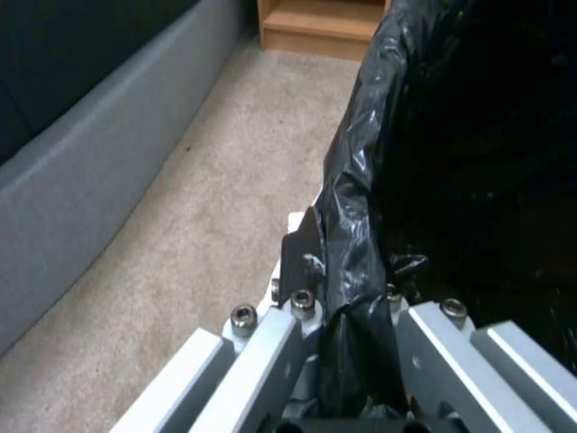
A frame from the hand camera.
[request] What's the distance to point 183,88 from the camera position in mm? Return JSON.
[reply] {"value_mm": 687}
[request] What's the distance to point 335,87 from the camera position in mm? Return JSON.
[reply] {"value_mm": 821}
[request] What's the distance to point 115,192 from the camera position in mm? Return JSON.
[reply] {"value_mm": 535}
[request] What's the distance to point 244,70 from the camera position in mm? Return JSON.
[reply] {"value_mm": 881}
